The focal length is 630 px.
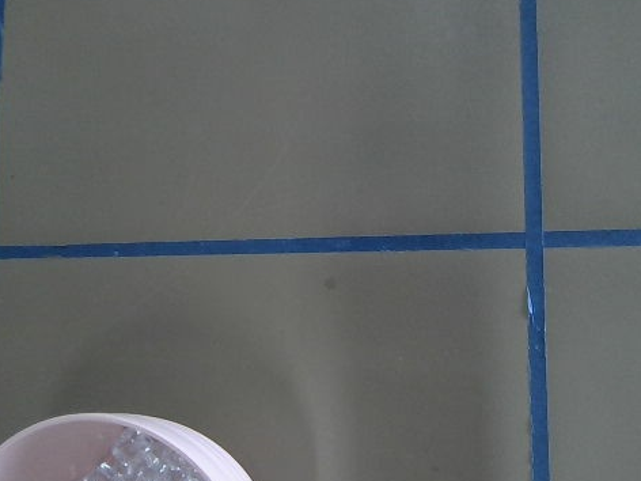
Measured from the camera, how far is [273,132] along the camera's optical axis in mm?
434

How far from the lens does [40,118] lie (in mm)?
494

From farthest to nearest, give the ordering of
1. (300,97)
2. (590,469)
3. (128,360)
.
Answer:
(128,360), (300,97), (590,469)

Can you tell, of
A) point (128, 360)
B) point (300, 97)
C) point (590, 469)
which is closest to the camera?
point (590, 469)

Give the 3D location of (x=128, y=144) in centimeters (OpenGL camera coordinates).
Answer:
(-14.0, 7.0, -46.9)

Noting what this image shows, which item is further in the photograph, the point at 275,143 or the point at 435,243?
the point at 275,143

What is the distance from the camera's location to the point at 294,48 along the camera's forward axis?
43.3 cm

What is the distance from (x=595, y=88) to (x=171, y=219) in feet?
0.97

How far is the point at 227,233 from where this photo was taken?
0.44m

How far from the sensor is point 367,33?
1.370ft

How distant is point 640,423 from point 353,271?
0.632 ft

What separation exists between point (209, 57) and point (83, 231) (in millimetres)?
158

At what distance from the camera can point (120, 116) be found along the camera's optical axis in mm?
472

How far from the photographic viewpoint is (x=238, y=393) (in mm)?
429

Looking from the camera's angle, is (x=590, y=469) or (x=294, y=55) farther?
(x=294, y=55)

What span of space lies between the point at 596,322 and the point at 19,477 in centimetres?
35.7

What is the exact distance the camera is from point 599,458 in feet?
1.18

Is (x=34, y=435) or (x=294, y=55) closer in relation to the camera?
(x=34, y=435)

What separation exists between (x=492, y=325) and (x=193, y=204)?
0.22 meters

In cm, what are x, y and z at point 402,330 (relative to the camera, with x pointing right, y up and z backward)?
(5.2, -5.7, -39.8)

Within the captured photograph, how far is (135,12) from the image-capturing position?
474 millimetres

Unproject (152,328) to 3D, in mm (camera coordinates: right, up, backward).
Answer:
(-117, -62, -453)

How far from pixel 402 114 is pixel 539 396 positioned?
19.5 centimetres
